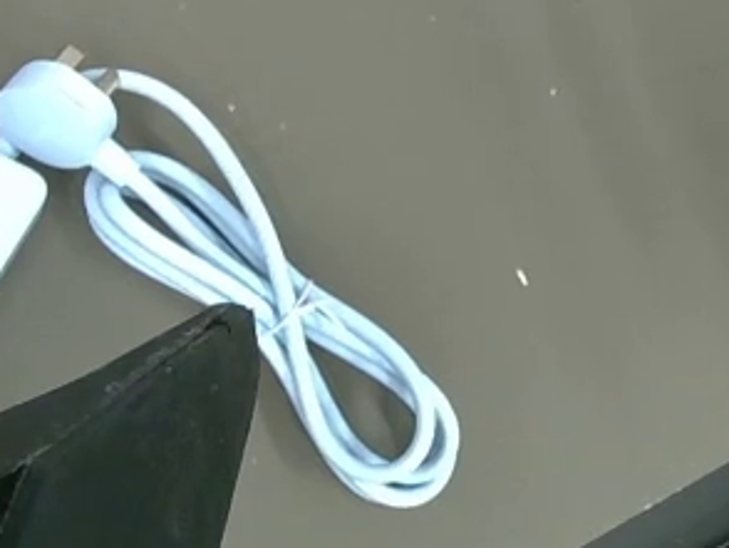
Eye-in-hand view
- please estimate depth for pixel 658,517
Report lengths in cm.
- Close to 43.7 cm.
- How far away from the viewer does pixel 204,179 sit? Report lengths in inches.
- It's about 15.5 in away.
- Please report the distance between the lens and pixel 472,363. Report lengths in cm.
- Its depth is about 41.6 cm.
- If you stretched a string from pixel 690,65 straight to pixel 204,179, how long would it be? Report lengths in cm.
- About 24.9 cm apart.
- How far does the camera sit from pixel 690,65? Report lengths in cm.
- Pixel 690,65 sits about 46.9 cm away.
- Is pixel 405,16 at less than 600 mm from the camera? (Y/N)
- Y
